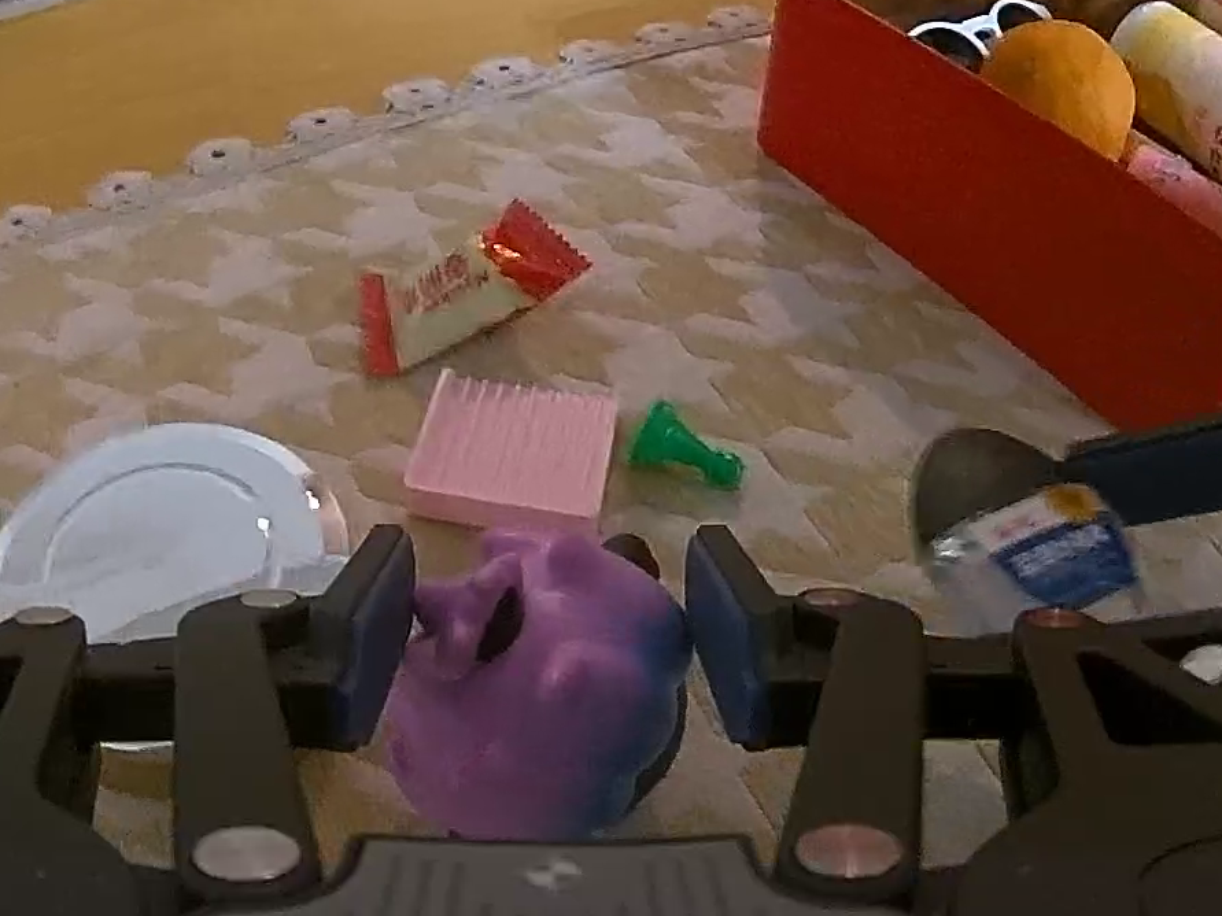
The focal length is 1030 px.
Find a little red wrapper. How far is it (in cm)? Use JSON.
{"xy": [517, 262], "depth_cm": 24.9}
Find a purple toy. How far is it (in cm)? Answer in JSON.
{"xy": [532, 713], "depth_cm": 12.3}
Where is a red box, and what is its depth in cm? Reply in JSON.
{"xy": [1158, 324], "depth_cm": 21.7}
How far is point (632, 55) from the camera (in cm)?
37.0
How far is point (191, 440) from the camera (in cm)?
20.1
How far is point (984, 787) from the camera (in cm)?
16.9
